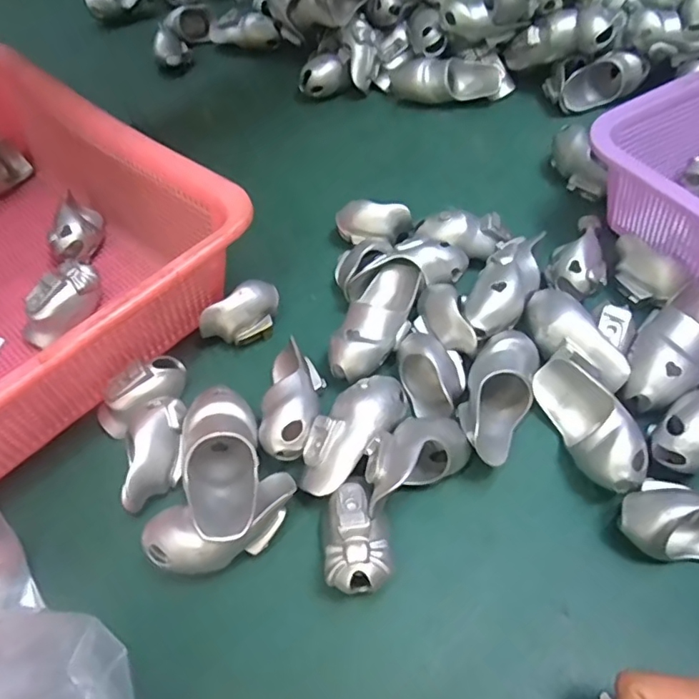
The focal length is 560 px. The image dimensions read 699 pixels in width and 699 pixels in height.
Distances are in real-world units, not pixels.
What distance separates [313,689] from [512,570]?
115mm

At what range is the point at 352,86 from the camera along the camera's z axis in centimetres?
55.1

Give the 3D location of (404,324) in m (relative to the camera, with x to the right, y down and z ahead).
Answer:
(0.035, -0.016, 0.362)

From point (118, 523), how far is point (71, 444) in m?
0.07

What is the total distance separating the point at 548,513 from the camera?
1.009ft

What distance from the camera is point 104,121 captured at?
40.7 centimetres

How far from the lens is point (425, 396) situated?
0.35 m

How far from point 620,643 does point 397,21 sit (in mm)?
563

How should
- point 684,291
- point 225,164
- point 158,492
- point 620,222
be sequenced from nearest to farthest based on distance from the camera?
point 158,492 → point 684,291 → point 620,222 → point 225,164

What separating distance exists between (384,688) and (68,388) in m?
0.23

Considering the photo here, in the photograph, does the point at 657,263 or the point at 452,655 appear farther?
the point at 657,263

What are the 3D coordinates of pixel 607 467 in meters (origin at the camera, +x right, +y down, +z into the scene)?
(0.134, 0.061, 0.290)

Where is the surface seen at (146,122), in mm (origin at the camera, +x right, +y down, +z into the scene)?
(-202, -226, 555)

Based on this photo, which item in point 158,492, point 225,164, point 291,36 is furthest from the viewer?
point 291,36

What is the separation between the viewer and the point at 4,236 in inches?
18.18

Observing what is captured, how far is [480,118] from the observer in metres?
0.52

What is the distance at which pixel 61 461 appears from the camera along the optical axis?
33.9 centimetres

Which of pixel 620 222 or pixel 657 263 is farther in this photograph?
pixel 620 222

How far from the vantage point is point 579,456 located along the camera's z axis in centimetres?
30.6

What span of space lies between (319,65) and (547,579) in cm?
48.3

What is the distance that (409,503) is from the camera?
0.31 m

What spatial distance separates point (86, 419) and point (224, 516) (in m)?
0.13

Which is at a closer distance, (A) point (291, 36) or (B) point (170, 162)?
(B) point (170, 162)
